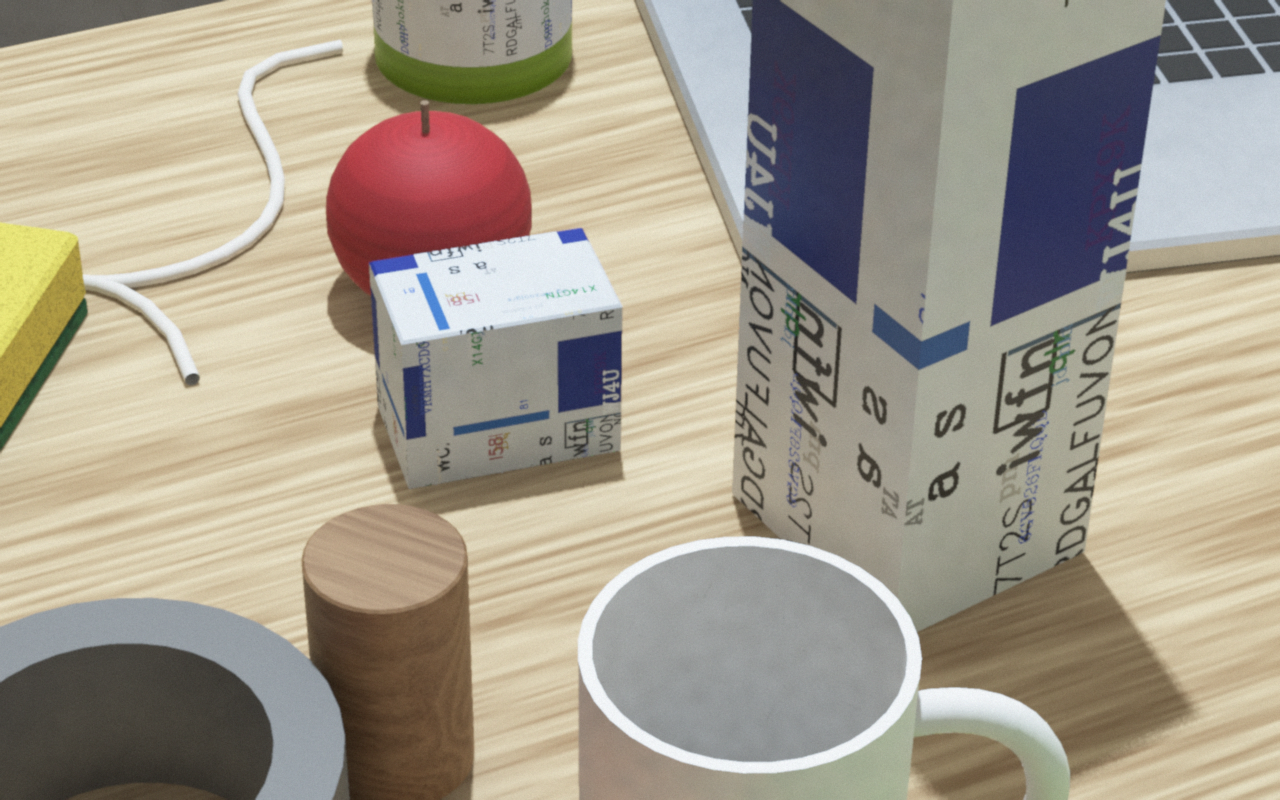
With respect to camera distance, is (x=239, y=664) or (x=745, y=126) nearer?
(x=239, y=664)

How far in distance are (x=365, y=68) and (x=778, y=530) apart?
28.4 centimetres

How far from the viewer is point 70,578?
0.76 meters

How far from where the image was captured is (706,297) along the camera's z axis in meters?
0.87

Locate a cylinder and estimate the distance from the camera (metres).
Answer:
[394, 647], 0.659 metres

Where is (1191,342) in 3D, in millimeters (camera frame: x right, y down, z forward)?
(169, -18, 853)

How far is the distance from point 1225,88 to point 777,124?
297 millimetres

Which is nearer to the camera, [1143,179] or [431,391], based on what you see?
[431,391]

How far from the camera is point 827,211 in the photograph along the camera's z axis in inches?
27.45

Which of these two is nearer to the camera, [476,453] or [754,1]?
[754,1]

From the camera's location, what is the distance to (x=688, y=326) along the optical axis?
85.6cm

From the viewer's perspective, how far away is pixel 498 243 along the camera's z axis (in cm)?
79.7

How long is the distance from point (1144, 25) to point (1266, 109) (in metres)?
0.29

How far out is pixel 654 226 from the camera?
89.9 cm

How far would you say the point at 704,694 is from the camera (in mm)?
668

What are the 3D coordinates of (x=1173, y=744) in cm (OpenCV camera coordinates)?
(13.8, 8.9, 71.6)

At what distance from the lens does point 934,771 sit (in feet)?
2.32

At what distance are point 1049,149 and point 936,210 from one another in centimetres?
3.5
